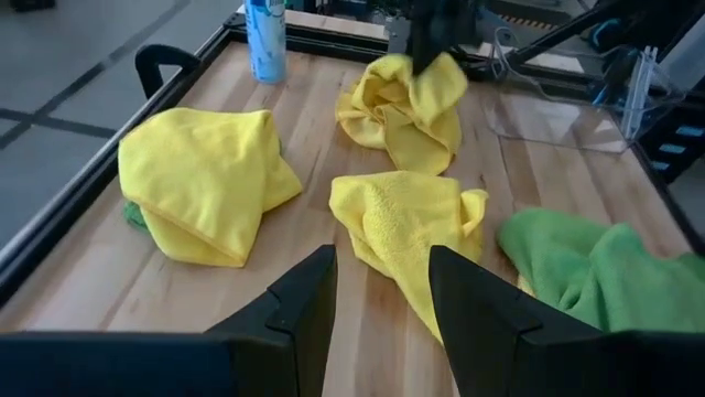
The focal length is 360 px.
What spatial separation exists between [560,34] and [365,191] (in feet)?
1.630

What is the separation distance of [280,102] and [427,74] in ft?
0.764

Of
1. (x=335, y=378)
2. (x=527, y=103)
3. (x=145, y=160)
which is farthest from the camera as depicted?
(x=527, y=103)

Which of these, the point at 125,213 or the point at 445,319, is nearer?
the point at 445,319

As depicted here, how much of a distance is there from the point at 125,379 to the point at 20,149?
2.188 meters

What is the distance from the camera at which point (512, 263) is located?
0.408 metres

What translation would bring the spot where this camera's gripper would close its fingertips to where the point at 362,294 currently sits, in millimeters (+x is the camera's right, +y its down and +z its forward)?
(-2, 76, 254)

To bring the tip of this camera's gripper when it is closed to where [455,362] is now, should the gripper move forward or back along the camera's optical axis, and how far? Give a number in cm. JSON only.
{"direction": "back", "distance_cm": 2.2}

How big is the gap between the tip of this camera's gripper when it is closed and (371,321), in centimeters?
25.5

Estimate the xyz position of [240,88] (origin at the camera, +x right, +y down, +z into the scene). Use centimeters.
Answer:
(-18.7, -18.5, 58.3)

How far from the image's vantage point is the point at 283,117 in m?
0.544

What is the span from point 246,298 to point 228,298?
0.017 metres

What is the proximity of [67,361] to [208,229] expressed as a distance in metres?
0.342

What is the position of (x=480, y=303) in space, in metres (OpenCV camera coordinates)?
(0.026, 0.021, 0.073)

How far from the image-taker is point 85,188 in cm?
39.8

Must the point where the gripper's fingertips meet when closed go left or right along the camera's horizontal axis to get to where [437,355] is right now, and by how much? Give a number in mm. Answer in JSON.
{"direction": "right", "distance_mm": 67}

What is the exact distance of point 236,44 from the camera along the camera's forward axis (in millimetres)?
679

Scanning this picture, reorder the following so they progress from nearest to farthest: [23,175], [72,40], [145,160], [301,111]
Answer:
[145,160]
[301,111]
[23,175]
[72,40]

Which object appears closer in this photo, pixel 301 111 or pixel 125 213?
pixel 125 213

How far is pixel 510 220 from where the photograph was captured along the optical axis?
429 mm

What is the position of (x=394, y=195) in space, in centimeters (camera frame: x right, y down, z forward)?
(4.2, -0.6, 37.4)

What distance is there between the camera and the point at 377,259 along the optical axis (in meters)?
0.371

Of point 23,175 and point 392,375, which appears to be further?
point 23,175

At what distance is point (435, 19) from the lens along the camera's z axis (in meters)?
0.398

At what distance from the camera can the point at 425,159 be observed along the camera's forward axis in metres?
0.507

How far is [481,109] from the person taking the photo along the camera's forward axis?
0.618m

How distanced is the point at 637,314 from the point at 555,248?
0.086 m
